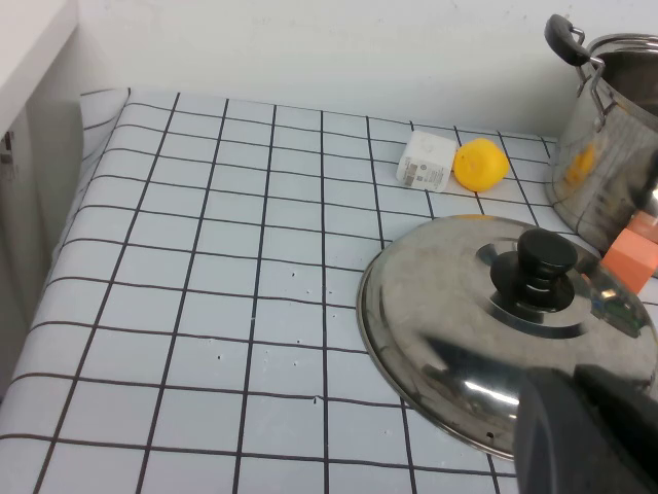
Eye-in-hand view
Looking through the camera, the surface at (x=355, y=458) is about 13.2 inches away.
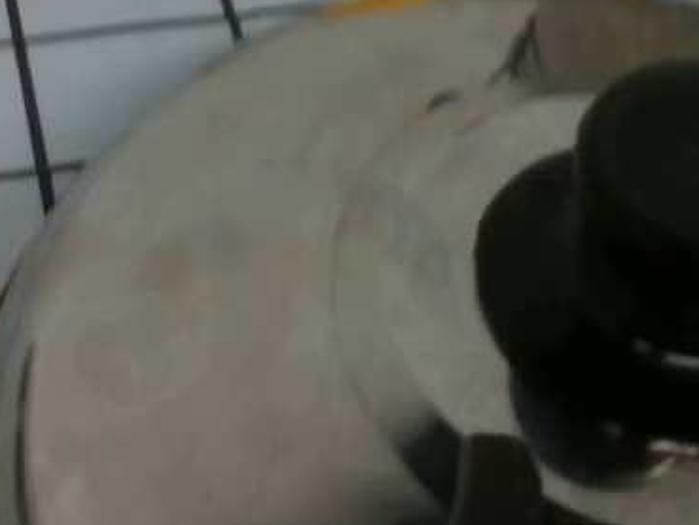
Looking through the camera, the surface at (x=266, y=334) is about 6.2 inches away.
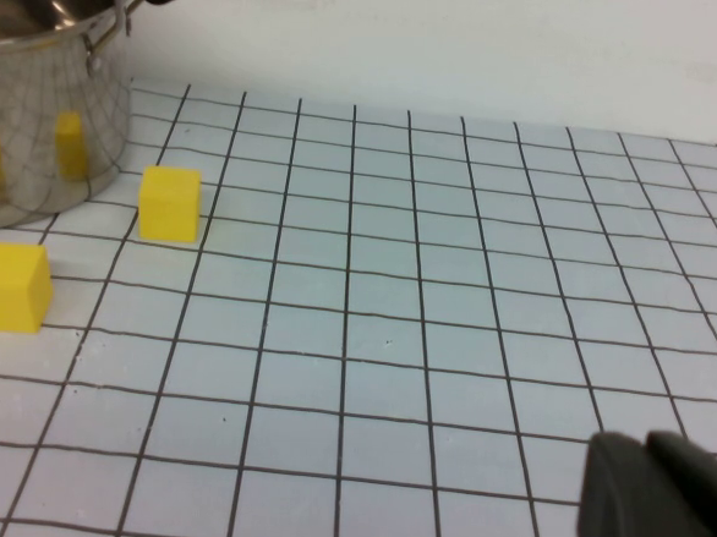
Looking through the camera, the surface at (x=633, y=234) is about 24.7 inches away.
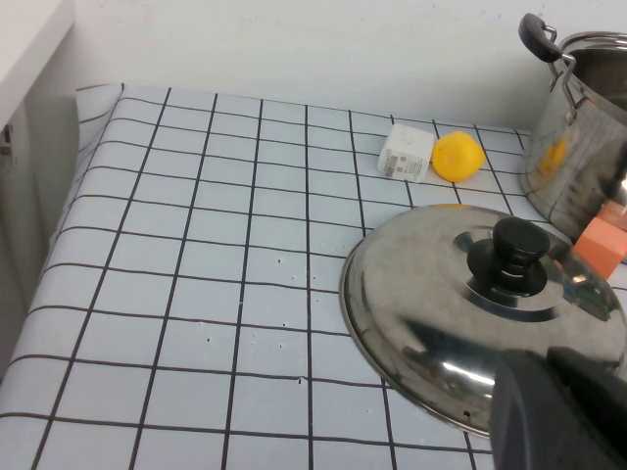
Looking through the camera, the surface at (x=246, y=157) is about 21.5 inches away.
